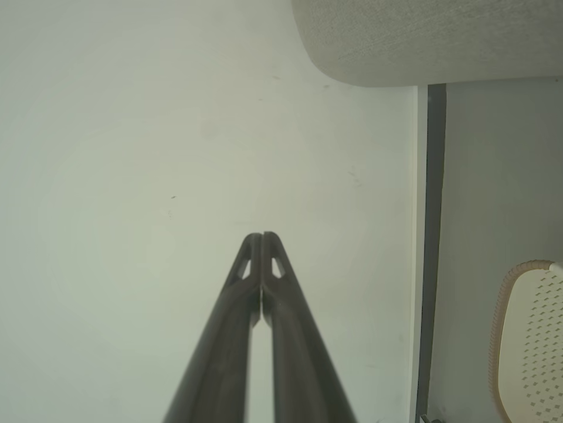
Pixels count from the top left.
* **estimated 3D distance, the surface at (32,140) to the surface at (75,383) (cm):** 56.4
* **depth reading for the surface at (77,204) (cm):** 53.1
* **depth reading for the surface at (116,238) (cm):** 56.7
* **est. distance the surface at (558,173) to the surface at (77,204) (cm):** 80.1
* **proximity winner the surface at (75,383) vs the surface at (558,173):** surface at (558,173)
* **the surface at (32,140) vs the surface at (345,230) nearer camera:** surface at (32,140)
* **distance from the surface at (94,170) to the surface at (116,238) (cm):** 14.1
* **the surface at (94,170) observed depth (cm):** 51.7
